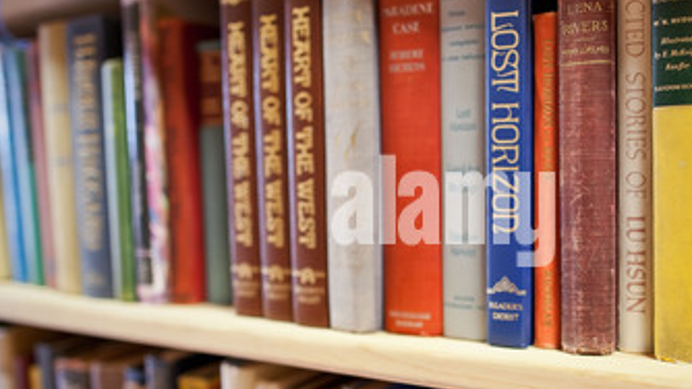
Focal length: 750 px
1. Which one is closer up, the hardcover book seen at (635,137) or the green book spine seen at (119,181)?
The hardcover book
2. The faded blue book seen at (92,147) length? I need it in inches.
7.9in
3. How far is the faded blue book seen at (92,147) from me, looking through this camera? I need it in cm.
53.1cm
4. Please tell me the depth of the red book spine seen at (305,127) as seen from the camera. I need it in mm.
442mm
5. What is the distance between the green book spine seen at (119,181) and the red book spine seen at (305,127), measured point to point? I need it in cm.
16.7cm
